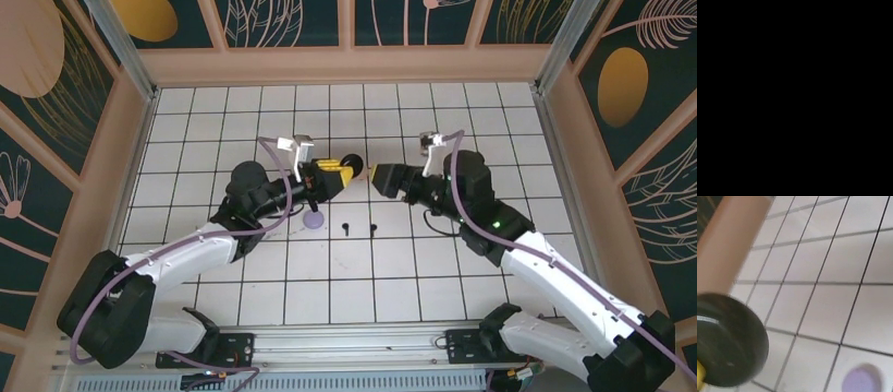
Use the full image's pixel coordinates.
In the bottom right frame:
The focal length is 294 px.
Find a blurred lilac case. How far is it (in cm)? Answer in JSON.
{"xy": [862, 387], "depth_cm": 35.5}
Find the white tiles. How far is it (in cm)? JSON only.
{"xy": [882, 263], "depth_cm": 44.9}
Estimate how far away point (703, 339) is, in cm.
12.5
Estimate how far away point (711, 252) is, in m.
0.79
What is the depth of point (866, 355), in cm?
39.2
